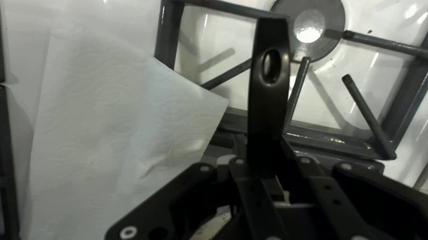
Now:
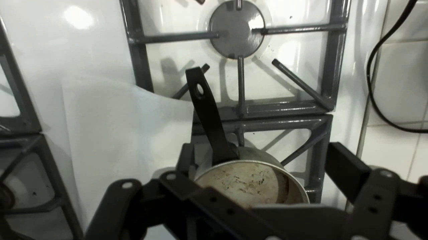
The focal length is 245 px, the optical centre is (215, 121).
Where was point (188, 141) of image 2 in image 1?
[202, 150]
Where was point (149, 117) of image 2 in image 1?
[160, 103]
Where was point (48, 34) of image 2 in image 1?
out of view
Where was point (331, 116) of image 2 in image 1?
[382, 165]
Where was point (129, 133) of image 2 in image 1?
[124, 117]
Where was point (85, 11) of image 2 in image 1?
out of view
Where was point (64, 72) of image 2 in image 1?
[62, 11]
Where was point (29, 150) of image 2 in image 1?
out of view
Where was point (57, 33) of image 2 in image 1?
out of view
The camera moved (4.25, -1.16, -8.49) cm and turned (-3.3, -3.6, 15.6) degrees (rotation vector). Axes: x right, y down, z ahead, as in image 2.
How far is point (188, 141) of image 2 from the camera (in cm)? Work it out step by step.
Match in image 1: (202, 150)
Lens distortion: small
With the camera's turn undone = (202, 150) rotated by (3.3, 3.6, -15.6) degrees = (224, 136)
Disparity in x = 224 - 188 = 36 px
Pixels from centre = 224 - 215 = 9 px
Depth = (focal length * move right - pixels from centre * move ahead) / disparity = (245 * 4.25 - 9 * (-8.49)) / 36 = (1041.25 - (-76.41)) / 36 = 1117.66 / 36 = 31.0 cm
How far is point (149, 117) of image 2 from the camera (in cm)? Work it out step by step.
Match in image 1: (160, 103)
Lens distortion: small
With the camera's turn undone = (160, 103) rotated by (3.3, 3.6, -15.6) degrees = (171, 103)
Disparity in x = 171 - 149 = 22 px
Pixels from centre = 171 - 215 = -44 px
Depth = (focal length * move right - pixels from centre * move ahead) / disparity = (245 * 4.25 - (-44) * (-8.49)) / 22 = (1041.25 - 373.56) / 22 = 667.69 / 22 = 30.3 cm
